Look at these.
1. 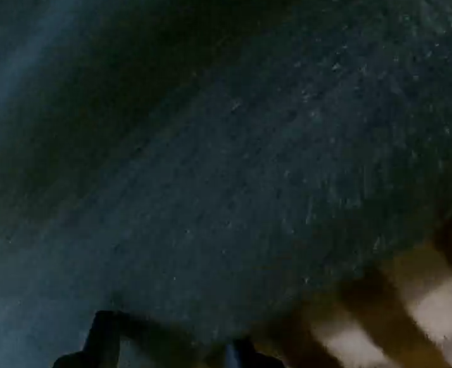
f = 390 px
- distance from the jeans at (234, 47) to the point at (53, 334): 11.0 cm
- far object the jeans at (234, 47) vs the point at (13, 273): The point at (13, 273)
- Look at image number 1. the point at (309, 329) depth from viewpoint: 9.3 cm
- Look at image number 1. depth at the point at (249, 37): 8.1 cm
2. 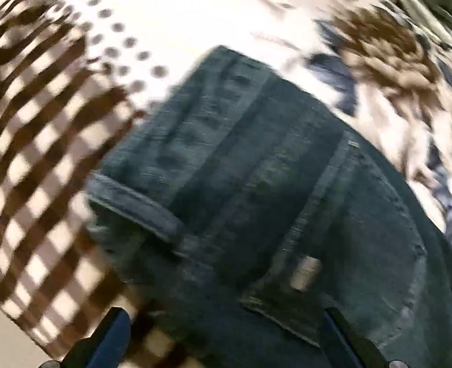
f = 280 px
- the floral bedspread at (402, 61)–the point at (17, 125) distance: 33.8 cm
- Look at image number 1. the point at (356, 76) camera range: 7.5 cm
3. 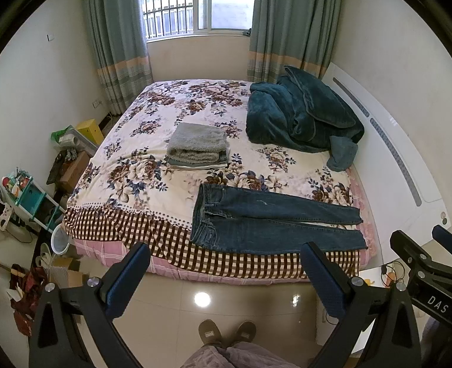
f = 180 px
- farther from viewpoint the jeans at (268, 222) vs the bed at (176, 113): The bed
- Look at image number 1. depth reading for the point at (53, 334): 11.8 cm
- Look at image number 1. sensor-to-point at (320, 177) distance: 8.1 cm
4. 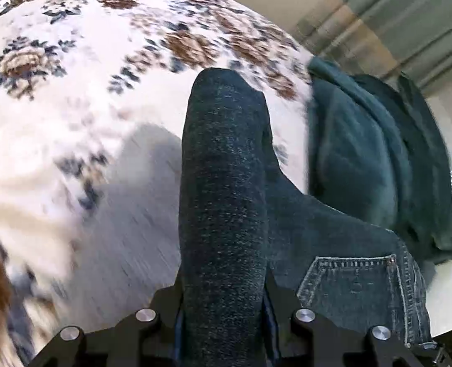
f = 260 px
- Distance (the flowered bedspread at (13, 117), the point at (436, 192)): 98.8 cm
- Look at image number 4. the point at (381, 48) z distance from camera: 101.1 cm
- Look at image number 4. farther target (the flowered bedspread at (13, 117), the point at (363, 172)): The point at (363, 172)
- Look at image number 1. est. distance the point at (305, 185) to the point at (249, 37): 3.4 cm
